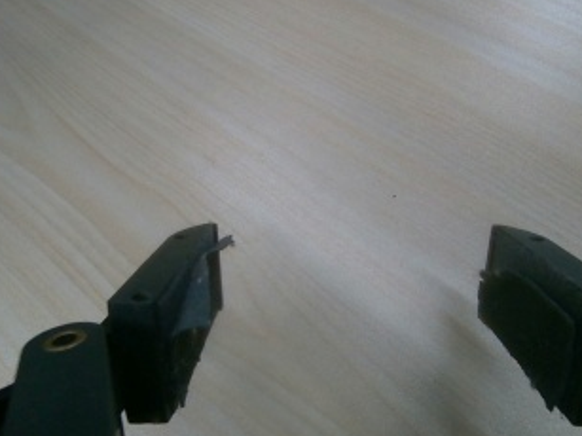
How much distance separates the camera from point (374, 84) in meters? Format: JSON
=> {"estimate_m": 0.164}
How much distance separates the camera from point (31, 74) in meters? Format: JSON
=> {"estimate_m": 0.185}
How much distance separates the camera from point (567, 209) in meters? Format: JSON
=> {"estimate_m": 0.132}
